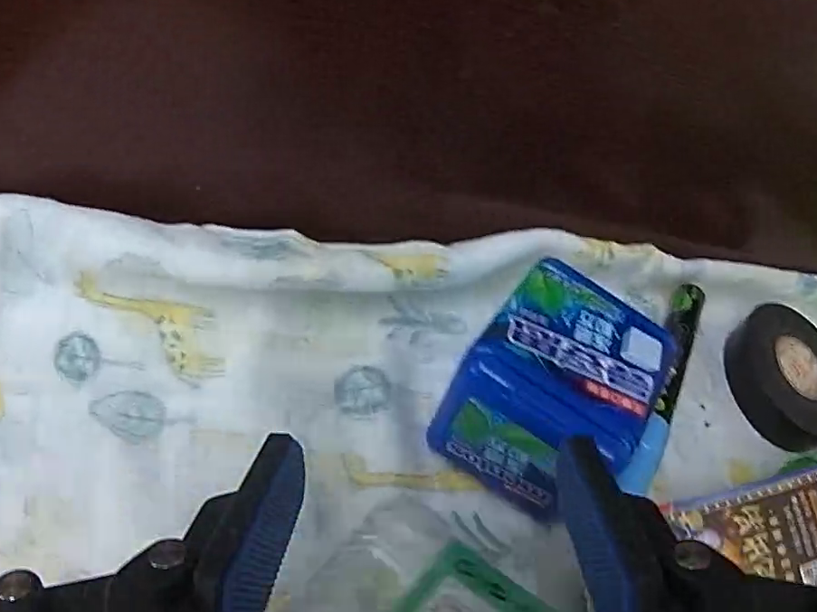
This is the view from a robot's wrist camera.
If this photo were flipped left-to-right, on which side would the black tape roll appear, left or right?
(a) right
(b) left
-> b
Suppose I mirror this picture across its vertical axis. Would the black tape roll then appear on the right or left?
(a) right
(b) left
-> b
